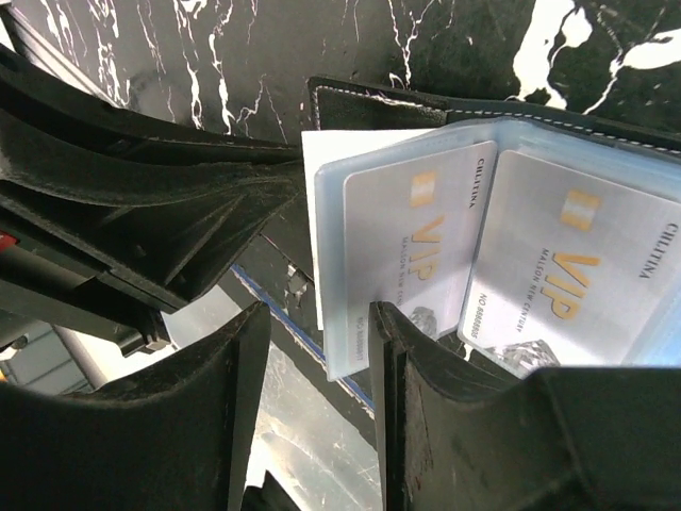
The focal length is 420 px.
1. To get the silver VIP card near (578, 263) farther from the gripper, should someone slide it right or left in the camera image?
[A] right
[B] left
A
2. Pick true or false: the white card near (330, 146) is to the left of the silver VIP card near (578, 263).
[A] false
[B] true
B
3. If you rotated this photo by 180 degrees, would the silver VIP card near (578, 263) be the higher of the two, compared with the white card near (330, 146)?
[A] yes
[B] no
A
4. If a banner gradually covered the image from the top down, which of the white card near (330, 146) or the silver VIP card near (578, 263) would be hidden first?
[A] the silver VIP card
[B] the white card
B
